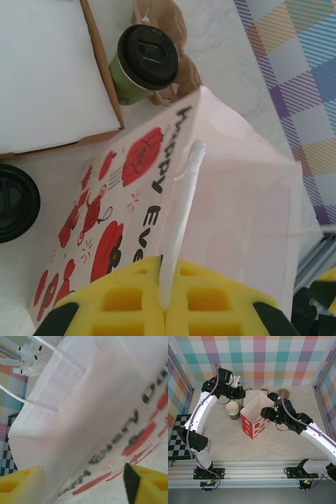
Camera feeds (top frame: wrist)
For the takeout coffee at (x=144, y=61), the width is 93 millimeters.
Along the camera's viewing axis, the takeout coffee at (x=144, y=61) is 341 millimeters out.
